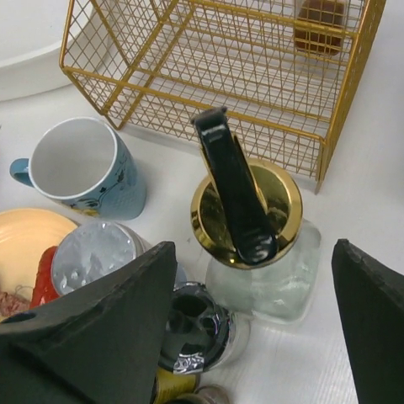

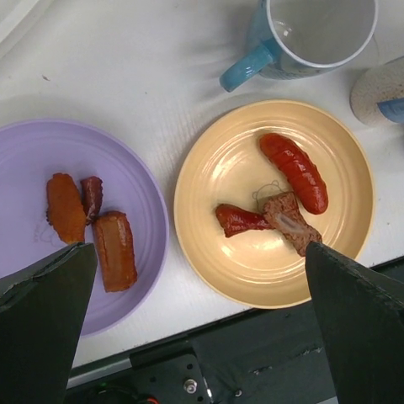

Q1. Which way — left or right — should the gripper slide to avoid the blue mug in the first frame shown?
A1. Right.

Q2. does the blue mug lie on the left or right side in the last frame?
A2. Right.

